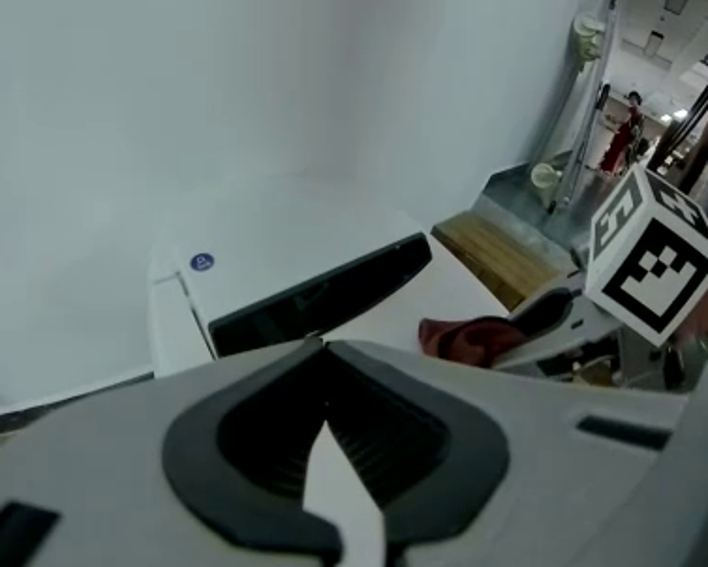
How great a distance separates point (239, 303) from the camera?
8.85 inches

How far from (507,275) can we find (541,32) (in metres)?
0.911

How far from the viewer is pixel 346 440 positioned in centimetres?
11.0

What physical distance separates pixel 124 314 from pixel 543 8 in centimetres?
142.1

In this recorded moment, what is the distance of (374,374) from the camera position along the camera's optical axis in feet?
0.292

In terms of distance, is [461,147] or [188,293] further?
[461,147]

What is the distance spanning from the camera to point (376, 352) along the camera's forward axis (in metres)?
0.107

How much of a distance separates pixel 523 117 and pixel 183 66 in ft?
4.502

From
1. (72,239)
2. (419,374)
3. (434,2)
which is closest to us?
(419,374)

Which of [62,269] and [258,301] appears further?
[62,269]

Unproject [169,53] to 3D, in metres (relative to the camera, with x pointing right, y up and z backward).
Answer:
(-0.184, 0.219, -0.184)

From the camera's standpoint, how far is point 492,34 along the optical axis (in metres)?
0.504

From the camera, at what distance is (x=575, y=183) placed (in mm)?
1216

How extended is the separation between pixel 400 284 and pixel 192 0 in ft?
1.252

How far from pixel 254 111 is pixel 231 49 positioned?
85 millimetres

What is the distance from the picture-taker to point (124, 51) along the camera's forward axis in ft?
0.506

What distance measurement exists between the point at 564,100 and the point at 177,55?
2185 millimetres

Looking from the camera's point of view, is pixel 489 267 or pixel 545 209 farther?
pixel 545 209

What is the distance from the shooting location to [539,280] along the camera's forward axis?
101.5cm

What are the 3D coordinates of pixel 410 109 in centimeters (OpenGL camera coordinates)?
(12.4, 34.7, -50.2)

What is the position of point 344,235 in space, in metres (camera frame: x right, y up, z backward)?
(-0.010, 0.054, -0.319)

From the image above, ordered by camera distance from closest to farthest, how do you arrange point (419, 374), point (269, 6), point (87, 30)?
point (419, 374), point (87, 30), point (269, 6)

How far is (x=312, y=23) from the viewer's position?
25.2 cm
